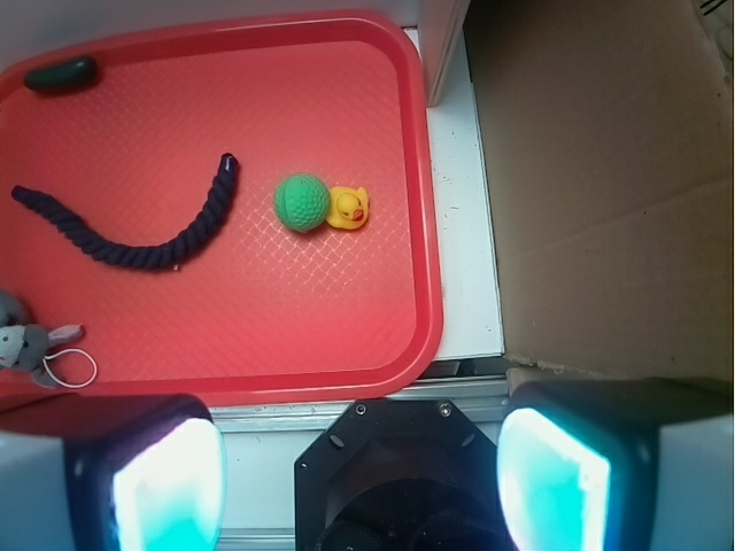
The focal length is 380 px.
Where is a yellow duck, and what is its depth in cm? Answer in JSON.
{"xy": [348, 203], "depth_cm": 26.9}
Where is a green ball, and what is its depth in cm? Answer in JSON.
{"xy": [302, 194], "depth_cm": 26.1}
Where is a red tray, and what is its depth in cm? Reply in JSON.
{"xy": [279, 315], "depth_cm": 29.0}
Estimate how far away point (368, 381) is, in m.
0.28
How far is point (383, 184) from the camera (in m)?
0.30
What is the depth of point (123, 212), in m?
0.30
